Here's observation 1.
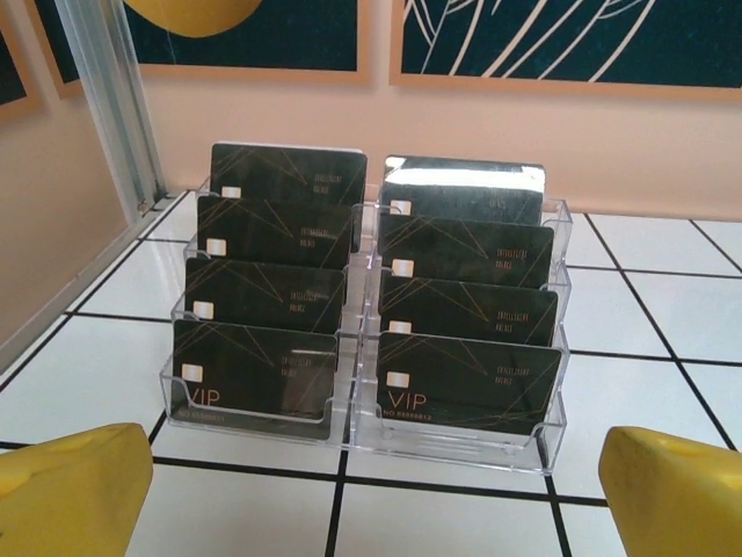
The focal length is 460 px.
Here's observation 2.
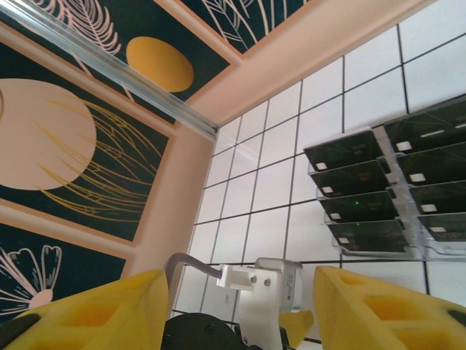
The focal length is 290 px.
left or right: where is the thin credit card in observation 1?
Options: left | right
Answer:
right
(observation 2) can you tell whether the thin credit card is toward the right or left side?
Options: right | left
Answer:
right
